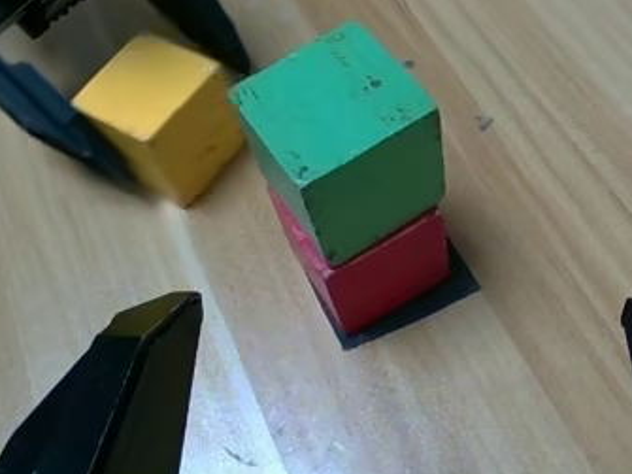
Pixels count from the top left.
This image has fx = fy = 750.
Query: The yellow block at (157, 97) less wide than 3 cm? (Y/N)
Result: N.
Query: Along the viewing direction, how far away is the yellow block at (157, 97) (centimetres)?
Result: 26.3 cm.
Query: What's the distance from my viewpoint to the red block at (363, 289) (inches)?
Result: 9.2 in.
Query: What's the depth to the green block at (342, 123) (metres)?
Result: 0.191 m.
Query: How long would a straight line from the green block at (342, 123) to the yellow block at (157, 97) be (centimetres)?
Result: 10.1 cm.
